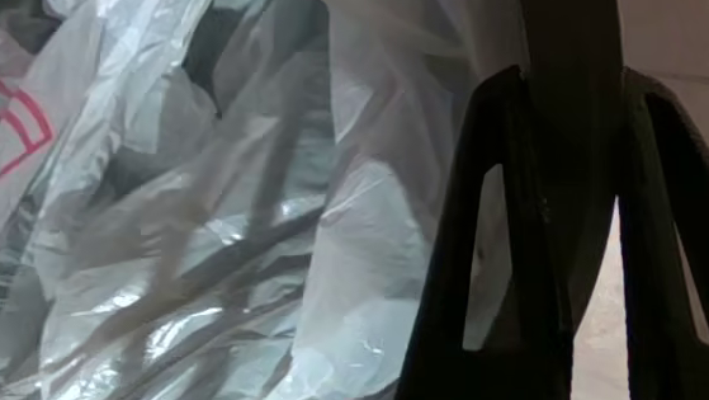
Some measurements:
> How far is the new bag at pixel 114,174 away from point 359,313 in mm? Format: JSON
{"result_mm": 95}
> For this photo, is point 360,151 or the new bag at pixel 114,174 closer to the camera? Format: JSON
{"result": "point 360,151"}
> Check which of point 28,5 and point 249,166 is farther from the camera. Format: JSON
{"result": "point 28,5"}
